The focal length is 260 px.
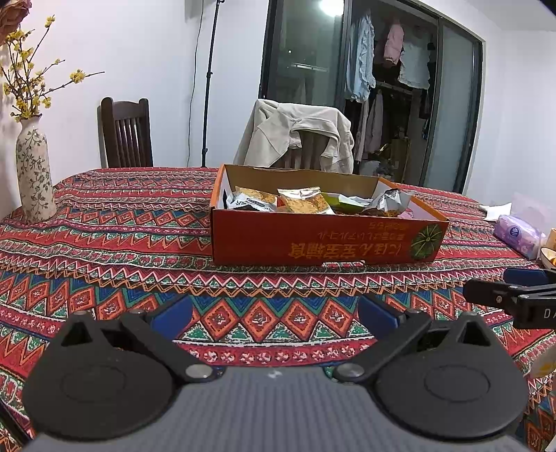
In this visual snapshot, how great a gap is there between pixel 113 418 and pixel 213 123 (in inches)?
76.07

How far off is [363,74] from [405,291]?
2693 millimetres

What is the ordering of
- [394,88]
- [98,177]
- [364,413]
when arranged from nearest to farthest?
[364,413], [98,177], [394,88]

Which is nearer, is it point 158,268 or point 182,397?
point 182,397

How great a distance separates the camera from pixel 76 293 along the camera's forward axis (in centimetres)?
20.9

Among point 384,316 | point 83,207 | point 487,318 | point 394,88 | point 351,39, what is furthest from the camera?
point 394,88

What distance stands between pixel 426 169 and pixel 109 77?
2719 millimetres

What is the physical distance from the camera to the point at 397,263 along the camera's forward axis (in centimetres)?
33.8

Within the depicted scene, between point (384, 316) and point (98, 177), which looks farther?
point (98, 177)

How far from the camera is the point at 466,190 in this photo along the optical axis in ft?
7.64

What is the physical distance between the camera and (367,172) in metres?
3.75

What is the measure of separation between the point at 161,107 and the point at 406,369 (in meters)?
1.50

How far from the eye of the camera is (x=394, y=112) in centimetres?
333.0

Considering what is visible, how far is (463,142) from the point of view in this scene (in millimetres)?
2188

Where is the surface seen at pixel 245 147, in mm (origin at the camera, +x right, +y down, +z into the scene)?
(-148, -415, 1236)

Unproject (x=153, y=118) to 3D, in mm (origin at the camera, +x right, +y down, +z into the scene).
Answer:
(-632, -585, 1148)

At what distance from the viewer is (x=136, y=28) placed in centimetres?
72.3

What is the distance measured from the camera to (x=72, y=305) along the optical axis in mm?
192

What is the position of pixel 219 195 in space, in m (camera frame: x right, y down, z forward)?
(-0.073, -0.047, 0.328)

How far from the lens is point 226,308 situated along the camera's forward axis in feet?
0.77

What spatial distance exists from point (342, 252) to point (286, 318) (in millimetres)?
120

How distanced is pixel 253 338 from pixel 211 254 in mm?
142

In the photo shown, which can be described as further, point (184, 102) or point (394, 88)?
point (394, 88)
